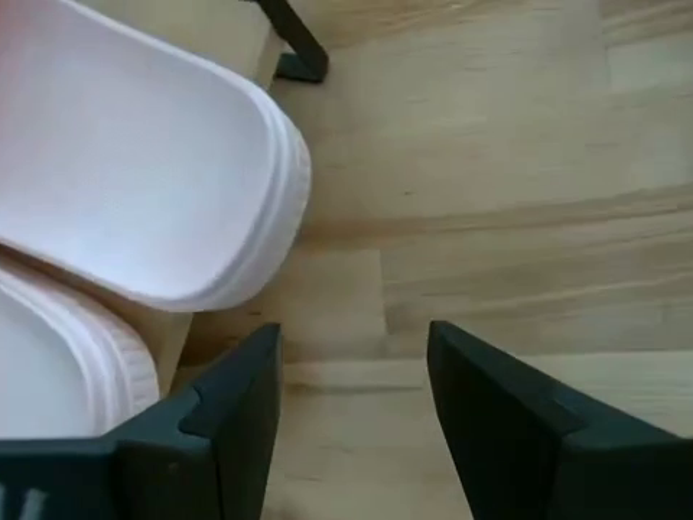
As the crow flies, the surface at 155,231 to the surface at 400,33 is 13.2 cm.
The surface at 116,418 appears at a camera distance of 12.4 cm.
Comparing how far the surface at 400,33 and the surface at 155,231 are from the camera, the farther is the surface at 400,33.
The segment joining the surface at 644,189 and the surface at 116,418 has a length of 18.1 cm.
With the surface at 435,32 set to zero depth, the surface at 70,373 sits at -5.9 cm.
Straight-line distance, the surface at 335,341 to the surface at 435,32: 13.1 cm.
